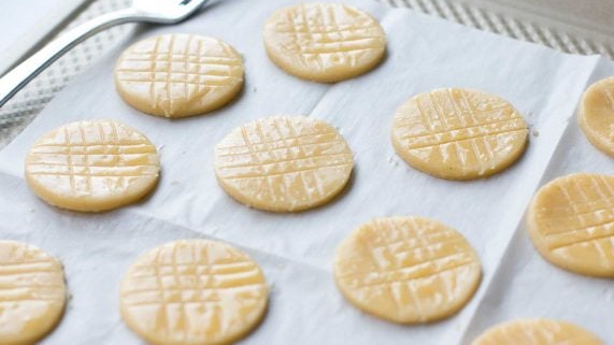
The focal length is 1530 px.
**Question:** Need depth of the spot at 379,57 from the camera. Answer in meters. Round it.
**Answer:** Roughly 0.62 m from the viewpoint.

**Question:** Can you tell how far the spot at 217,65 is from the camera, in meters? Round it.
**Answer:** Approximately 0.61 m.

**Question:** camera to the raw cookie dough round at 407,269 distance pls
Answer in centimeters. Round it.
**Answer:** Depth: 53 cm.

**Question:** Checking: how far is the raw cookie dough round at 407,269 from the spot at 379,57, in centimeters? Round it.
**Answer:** Looks like 12 cm.

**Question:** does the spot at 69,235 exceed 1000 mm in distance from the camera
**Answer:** no

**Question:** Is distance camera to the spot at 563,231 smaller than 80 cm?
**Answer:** yes

